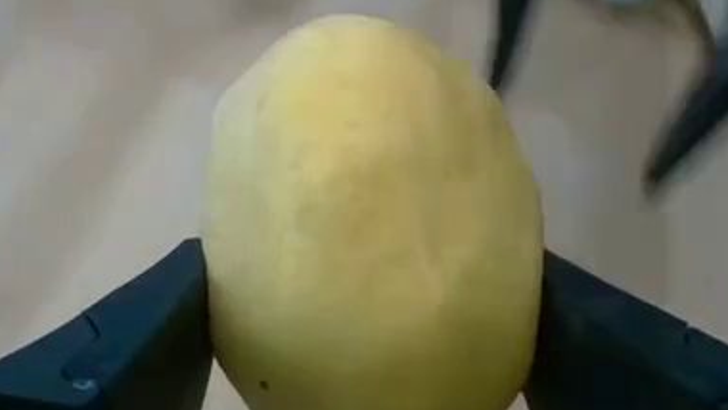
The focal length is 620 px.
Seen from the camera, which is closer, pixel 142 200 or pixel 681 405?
pixel 681 405

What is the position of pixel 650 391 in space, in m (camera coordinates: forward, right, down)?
(0.069, 0.029, 0.019)

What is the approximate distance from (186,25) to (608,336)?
0.336 meters

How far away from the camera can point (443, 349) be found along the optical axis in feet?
0.280

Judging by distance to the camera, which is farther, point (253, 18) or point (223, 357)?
point (253, 18)

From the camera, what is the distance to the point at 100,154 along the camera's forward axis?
1.005 feet

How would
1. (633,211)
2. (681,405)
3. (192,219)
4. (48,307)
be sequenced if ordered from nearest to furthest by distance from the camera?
(681,405) → (48,307) → (192,219) → (633,211)

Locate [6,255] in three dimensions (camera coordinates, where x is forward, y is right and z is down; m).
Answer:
(0.274, -0.167, 0.024)

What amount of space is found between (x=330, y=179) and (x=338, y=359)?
0.024 meters

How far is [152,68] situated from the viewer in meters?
0.339

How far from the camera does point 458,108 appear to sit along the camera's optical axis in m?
0.094

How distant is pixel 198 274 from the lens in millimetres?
91

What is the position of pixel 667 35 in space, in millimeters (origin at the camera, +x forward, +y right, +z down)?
(421, 196, -111)

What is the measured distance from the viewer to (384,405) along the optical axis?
86 millimetres

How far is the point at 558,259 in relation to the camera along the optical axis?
101 mm

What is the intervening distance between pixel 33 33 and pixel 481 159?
13.19 inches

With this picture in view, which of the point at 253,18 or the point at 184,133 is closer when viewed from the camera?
the point at 184,133

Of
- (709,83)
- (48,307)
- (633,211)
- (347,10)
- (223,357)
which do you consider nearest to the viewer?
(223,357)

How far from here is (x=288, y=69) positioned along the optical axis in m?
0.093

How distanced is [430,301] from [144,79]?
0.967 ft

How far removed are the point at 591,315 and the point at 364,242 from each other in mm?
29

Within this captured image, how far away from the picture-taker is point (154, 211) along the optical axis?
0.972 feet

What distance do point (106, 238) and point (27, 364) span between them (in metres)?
0.242
